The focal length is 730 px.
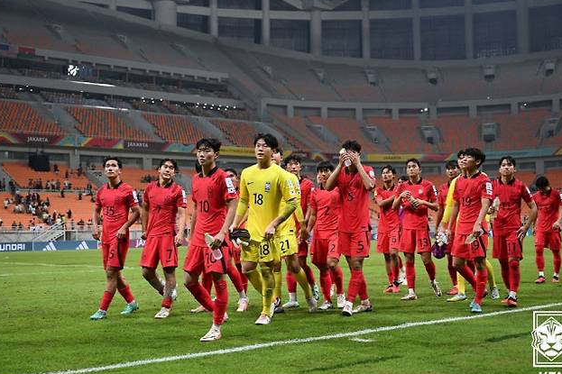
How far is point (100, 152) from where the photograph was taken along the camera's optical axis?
61.3 m

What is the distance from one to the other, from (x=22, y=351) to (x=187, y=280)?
222 centimetres

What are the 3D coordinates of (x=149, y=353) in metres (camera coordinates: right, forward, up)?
(-1.43, 7.95, -1.82)

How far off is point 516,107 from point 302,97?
22839 millimetres

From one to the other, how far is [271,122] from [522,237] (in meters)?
62.7

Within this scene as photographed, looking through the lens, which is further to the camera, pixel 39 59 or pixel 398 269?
pixel 39 59

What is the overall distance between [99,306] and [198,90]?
6268 cm

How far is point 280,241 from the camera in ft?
33.4

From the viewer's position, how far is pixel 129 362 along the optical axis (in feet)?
24.4

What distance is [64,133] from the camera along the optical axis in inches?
2313

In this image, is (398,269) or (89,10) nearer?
(398,269)

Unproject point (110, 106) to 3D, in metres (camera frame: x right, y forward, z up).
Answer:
(-15.38, 66.06, 7.24)

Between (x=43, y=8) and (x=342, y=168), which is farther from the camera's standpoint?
(x=43, y=8)

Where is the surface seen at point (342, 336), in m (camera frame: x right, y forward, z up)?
(0.74, 8.78, -1.80)

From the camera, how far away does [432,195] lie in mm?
13905

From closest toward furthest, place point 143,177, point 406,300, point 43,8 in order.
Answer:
point 406,300 < point 143,177 < point 43,8

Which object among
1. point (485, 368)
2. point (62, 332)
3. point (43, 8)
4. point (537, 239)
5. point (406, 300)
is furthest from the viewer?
point (43, 8)

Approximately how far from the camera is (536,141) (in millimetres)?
73753

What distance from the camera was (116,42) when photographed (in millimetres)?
72279

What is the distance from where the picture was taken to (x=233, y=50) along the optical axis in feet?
262

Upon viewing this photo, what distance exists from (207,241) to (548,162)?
7034 cm

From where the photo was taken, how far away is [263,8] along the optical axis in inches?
3104

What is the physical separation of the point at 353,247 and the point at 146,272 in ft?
10.7
